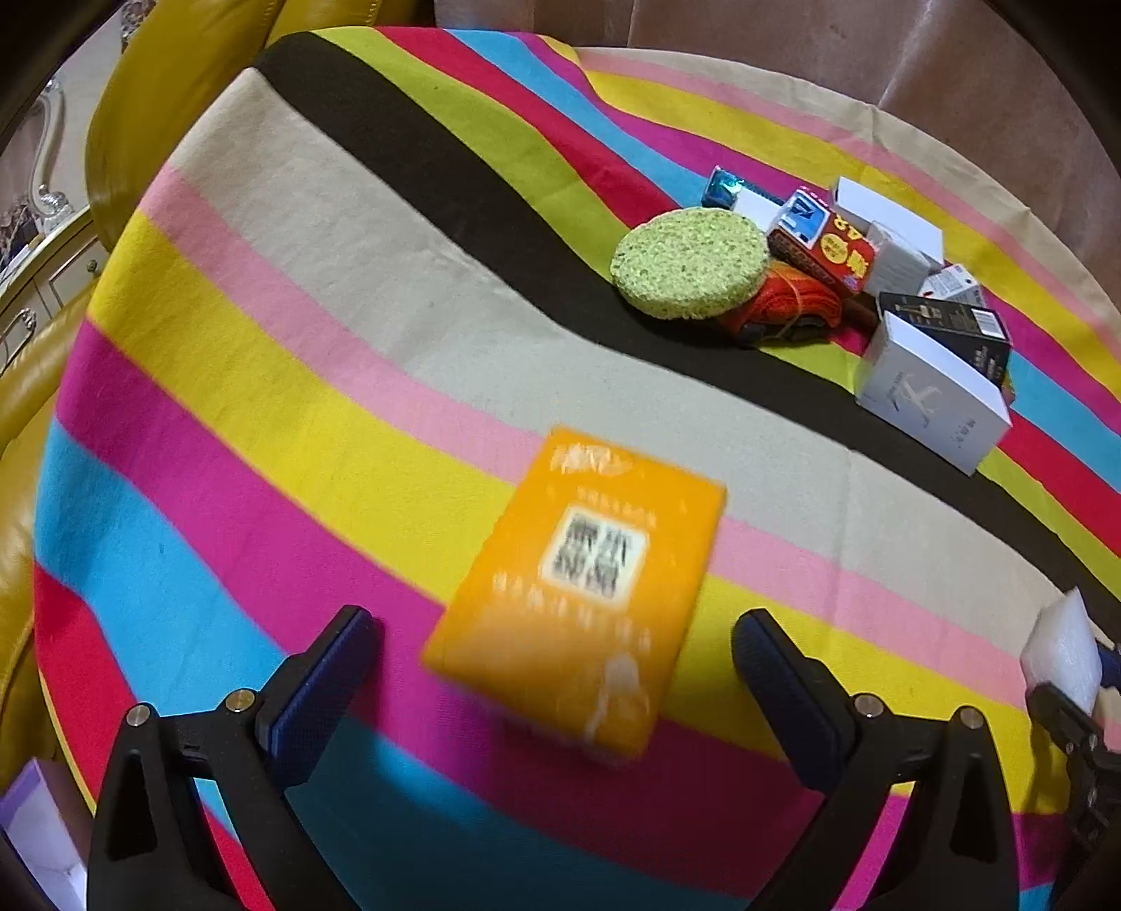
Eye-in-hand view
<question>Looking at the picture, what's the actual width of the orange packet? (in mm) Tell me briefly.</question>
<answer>Roughly 50 mm.</answer>
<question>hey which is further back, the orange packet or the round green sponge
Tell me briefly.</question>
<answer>the round green sponge</answer>
